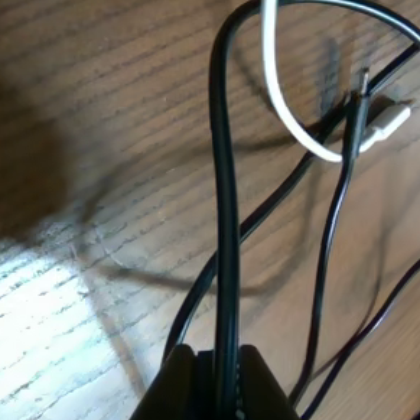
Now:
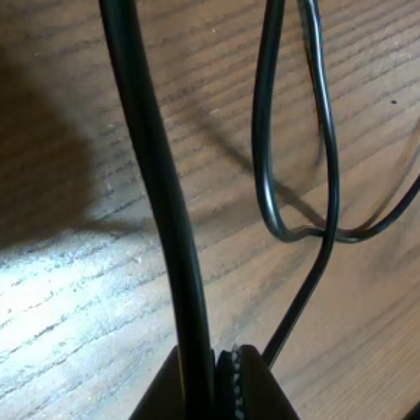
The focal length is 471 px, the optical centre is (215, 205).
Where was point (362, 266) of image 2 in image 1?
[335, 298]
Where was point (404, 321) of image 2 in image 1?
[383, 345]
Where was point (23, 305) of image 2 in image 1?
out of view
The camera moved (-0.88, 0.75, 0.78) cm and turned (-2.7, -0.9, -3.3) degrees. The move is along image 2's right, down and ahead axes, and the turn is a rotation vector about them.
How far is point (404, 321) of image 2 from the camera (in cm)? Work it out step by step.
Match in image 1: (383, 345)
Lens distortion: small
Corrected for the turn = (383, 345) rotated by (2.7, 0.9, 3.3) degrees = (381, 331)
Shift in x = 381 - 404 = -23 px
Pixels from centre = 381 - 215 = 166 px
Depth = (focal length * move right - pixels from centre * move ahead) / shift = (471 * (-0.88) - 166 * 0.78) / (-23) = (-414.48 - 129.48) / (-23) = -543.96 / (-23) = 23.7 cm
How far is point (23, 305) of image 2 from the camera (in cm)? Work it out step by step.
Match in image 1: out of view, so can't triangulate
Estimated depth: about 10.6 cm
